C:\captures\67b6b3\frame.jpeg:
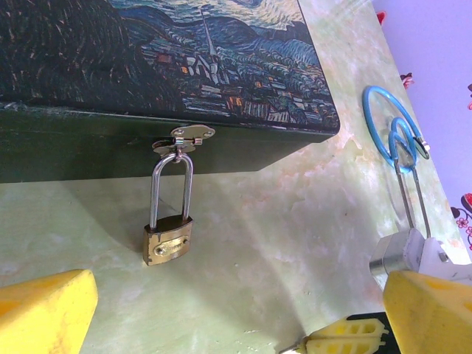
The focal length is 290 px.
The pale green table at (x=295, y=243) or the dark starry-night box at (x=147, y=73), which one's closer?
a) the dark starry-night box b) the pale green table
a)

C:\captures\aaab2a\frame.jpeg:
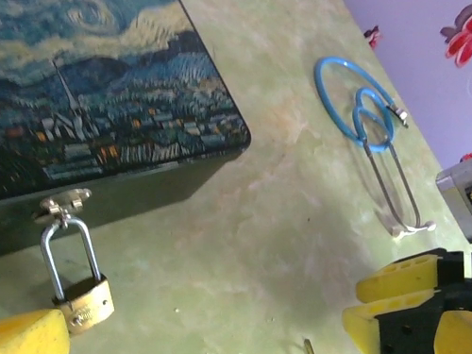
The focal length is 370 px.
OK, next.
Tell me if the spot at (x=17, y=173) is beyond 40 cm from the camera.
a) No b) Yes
a)

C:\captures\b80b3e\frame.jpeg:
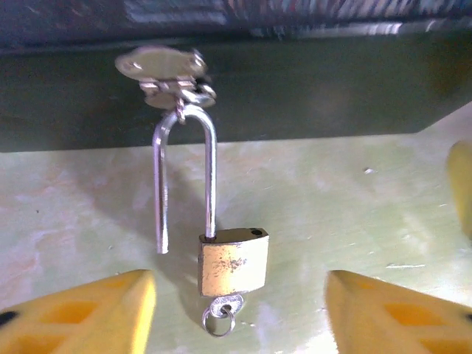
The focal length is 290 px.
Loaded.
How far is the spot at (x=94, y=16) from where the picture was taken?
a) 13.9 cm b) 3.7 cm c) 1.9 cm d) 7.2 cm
d)

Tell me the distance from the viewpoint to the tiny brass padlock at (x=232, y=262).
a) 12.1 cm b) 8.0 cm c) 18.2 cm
a)

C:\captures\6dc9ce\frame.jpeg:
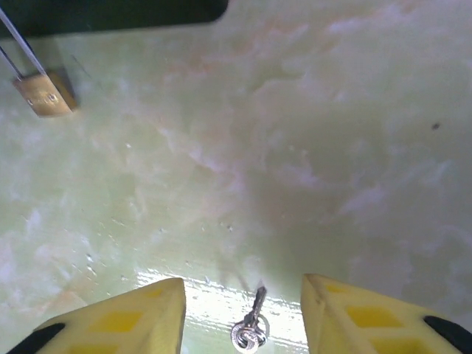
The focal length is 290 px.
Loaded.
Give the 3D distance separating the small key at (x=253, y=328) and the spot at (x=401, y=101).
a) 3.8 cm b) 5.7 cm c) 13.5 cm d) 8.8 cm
c)

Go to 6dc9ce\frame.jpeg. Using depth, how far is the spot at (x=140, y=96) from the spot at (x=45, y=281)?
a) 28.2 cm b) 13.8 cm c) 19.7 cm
b)

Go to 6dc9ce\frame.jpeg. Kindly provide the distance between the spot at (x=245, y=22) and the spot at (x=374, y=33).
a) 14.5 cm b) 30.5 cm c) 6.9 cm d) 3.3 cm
c)

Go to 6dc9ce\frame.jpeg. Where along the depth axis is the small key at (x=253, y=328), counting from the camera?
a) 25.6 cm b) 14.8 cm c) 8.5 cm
b)

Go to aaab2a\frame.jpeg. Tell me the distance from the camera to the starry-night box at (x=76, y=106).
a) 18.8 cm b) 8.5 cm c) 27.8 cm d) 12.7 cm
a)

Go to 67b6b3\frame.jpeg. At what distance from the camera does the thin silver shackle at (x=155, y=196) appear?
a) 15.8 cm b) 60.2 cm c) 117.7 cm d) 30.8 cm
a)

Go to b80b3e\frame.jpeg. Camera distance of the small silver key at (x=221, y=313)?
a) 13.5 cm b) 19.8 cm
a)

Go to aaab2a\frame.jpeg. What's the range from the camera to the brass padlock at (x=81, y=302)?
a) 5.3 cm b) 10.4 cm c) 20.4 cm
c)

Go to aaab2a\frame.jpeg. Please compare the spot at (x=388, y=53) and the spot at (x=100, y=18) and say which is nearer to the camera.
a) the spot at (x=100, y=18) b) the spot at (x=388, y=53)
a)

